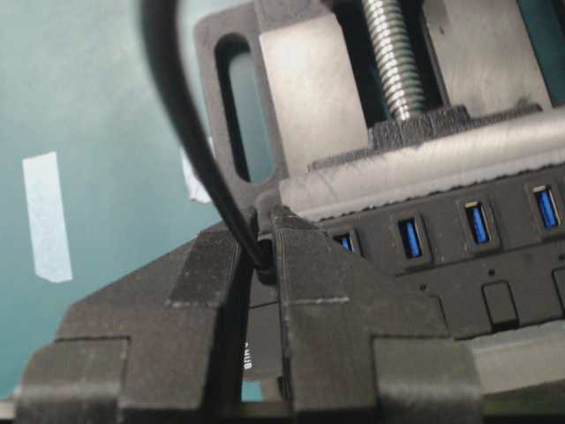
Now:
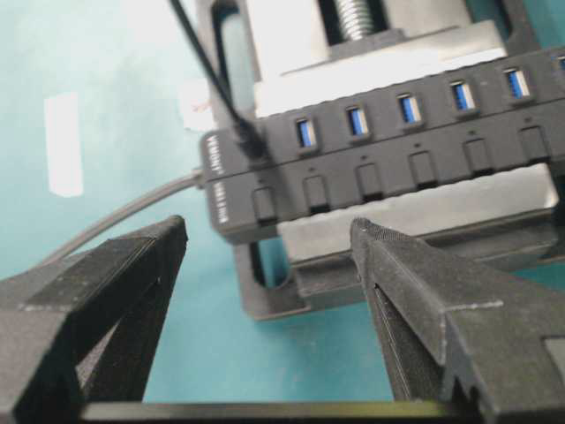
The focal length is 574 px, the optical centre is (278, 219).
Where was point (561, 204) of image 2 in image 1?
out of view
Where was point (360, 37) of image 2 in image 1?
[410, 115]
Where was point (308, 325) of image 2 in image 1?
out of view
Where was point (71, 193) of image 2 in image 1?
[61, 279]
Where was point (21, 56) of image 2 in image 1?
out of view
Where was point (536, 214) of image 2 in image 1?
out of view
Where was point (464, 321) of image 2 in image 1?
on the gripper
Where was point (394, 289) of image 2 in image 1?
on the gripper
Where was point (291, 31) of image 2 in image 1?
[318, 92]
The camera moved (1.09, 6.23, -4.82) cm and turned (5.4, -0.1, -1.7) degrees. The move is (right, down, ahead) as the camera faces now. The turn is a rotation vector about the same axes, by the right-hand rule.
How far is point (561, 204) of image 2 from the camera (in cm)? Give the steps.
Same point in image 1: out of view, so can't triangulate
Depth ≈ 25.6 cm
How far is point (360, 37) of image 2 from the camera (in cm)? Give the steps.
Same point in image 1: (410, 115)
Lens distortion: small
Corrected for the turn = (410, 115) rotated by (-5.4, 0.1, 1.7) degrees = (412, 174)
Shift in y = 174 − 37 = 137 px
Pixels from centre = 174 − 219 = -45 px
Depth = (focal length × move down − pixels from centre × move ahead) / shift = (574 × 6.23 − (-45) × (-4.82)) / 137 = (3576.02 − 216.9) / 137 = 3359.12 / 137 = 24.5 cm
